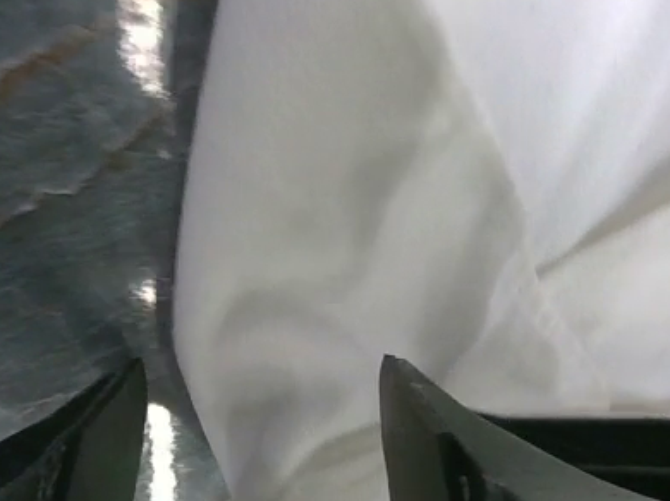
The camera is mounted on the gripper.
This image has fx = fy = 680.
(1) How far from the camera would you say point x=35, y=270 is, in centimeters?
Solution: 12.6 centimeters
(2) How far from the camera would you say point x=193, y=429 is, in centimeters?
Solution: 16.8 centimeters
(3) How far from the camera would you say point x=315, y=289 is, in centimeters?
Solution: 16.4 centimeters
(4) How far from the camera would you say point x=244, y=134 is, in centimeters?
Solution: 13.6 centimeters
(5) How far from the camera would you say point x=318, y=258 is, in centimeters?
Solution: 16.0 centimeters
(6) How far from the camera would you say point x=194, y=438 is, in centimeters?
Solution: 17.0 centimeters
